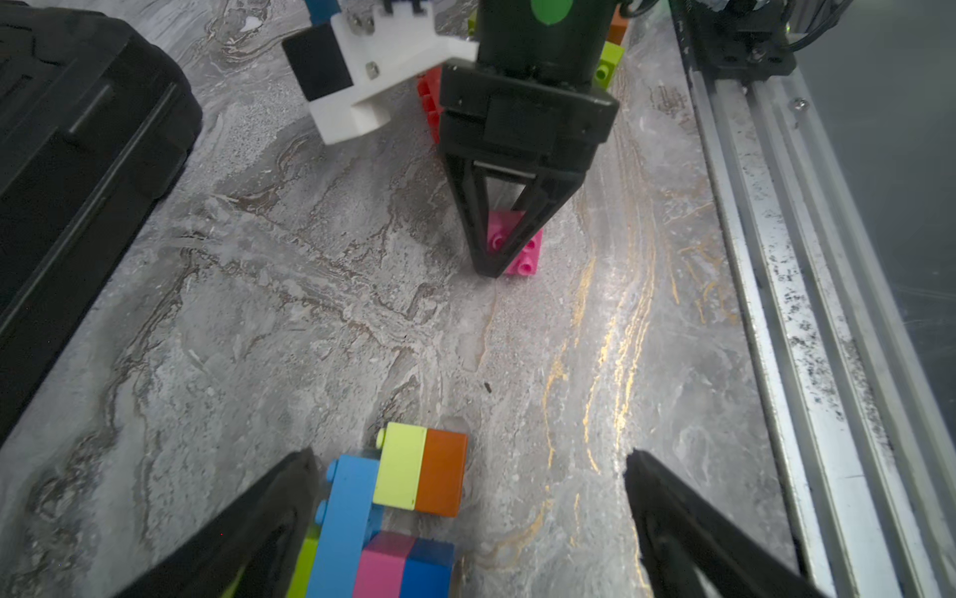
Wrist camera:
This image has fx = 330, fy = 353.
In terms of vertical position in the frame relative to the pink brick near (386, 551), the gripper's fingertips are further up.
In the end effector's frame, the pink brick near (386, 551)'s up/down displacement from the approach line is 7 cm down.
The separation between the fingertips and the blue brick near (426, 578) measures 8 cm.
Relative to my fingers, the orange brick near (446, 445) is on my left.
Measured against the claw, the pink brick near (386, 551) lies left.
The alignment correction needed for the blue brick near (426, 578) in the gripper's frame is 2 cm left and 8 cm down.
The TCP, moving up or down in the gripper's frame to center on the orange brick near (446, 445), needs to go 5 cm down.
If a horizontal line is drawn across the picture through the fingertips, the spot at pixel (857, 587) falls below it.
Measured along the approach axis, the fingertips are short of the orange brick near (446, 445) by 4 cm.
